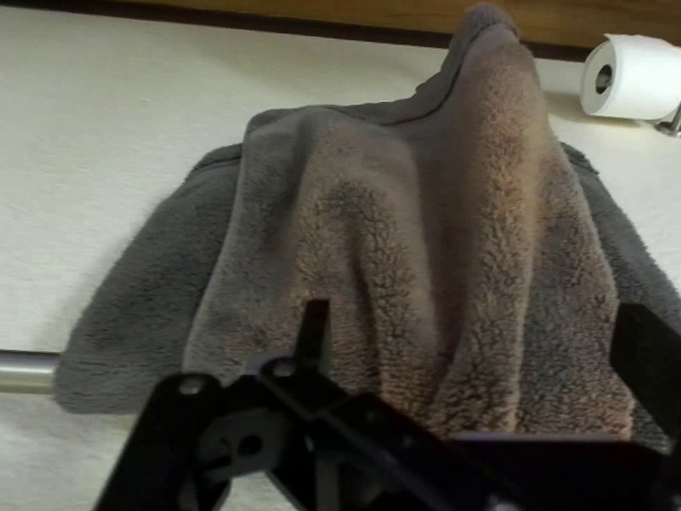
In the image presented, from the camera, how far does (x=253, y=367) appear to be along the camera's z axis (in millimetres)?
217

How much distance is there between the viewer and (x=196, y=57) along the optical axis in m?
0.95

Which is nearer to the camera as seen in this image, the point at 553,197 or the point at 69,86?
the point at 553,197

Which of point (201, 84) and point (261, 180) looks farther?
point (201, 84)

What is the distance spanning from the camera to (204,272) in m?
0.28

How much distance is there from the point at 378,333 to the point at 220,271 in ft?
0.33

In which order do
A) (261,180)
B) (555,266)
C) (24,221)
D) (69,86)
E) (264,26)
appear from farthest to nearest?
(264,26) → (69,86) → (24,221) → (261,180) → (555,266)

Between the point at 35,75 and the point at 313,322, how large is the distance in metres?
0.84

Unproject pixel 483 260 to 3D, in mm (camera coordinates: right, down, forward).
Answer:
(64, 2, 228)

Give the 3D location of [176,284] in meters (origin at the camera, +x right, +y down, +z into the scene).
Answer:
(-0.084, 0.015, 0.275)

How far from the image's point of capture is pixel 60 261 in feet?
1.45

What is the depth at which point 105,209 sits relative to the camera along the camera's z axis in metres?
0.51

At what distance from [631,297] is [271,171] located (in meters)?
0.24

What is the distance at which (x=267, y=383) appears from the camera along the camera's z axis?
0.368ft

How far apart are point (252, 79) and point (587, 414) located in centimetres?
79.8

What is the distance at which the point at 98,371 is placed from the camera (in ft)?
0.78

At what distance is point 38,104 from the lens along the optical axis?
0.71 m

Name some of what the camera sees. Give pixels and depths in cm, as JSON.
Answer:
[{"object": "gray towel", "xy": [144, 304], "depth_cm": 26.3}, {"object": "toilet roll", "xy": [642, 77], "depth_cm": 76.6}, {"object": "brown towel", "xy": [379, 235], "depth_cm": 24.9}]
